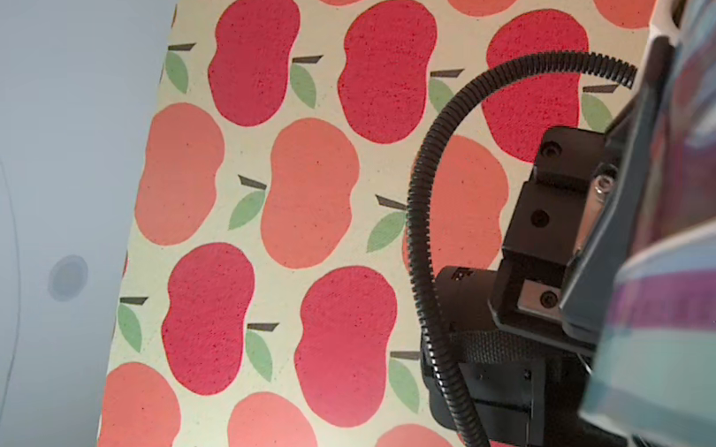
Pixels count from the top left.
Estimate the camera's range to the spot at pixel [232, 149]. -> Approx. 892 millimeters.
camera to the spot at pixel [225, 257] distance pls -> Approx. 892 millimeters.
How much distance lies between the spot at pixel [500, 382] and the spot at pixel [412, 18], point to point? -> Approx. 624 millimeters.
